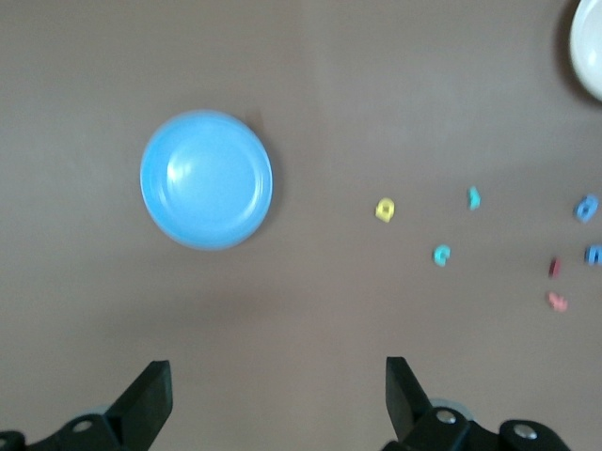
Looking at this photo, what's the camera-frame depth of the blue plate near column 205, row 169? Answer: About 0.557 metres.
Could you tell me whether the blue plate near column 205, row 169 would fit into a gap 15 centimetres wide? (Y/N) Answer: N
